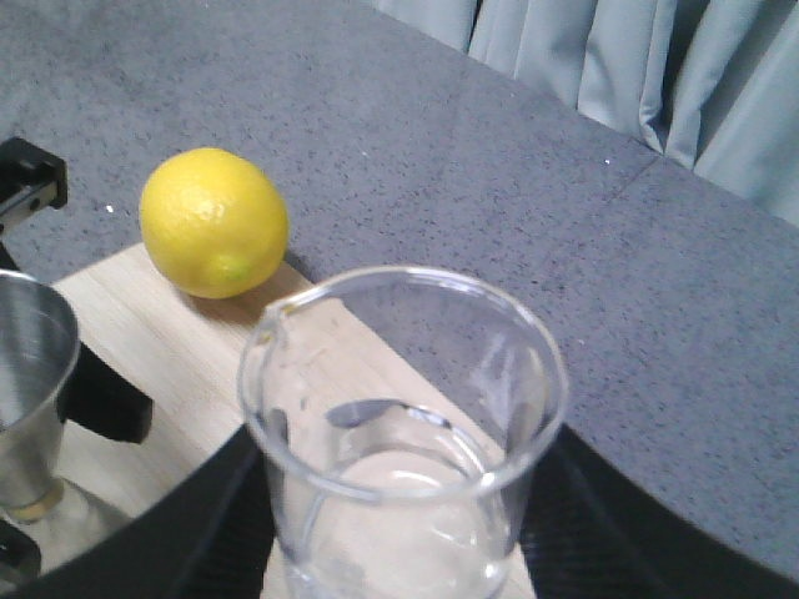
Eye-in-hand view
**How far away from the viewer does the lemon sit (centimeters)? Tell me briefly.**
About 25.8 cm from the camera.

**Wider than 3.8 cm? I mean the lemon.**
Yes.

